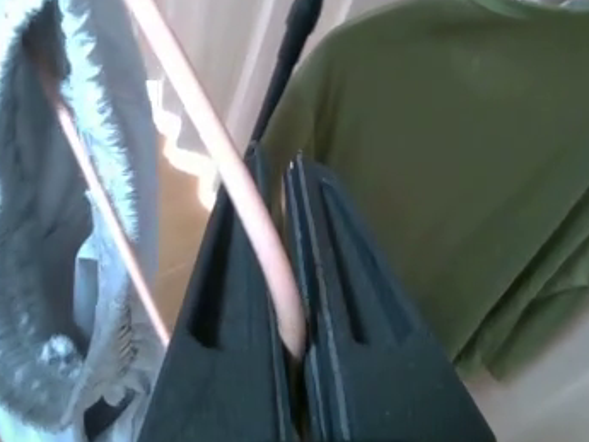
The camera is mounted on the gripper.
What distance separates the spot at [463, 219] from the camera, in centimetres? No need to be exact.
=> around 56 centimetres
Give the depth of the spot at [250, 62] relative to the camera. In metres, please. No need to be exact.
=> around 1.08 metres
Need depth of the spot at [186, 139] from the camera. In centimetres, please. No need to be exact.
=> around 139 centimetres
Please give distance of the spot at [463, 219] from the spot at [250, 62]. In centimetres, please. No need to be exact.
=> around 65 centimetres
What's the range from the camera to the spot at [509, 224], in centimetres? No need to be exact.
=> around 56 centimetres
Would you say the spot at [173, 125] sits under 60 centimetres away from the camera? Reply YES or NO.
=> NO
